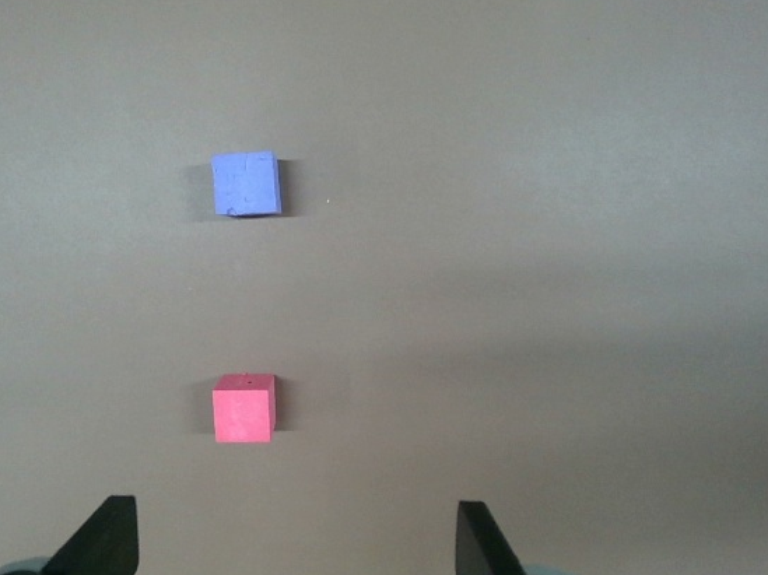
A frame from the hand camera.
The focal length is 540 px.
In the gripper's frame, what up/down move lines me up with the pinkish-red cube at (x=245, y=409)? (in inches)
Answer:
2.5 in down
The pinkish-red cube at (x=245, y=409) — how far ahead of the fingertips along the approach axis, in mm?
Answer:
413 mm
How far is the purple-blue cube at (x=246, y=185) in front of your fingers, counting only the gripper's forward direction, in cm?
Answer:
39.1 cm
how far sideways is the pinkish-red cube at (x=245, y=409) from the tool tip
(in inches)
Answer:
3.3 in to the left
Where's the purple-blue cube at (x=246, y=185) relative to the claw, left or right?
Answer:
left
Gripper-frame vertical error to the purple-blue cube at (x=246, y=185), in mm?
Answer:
169 mm up
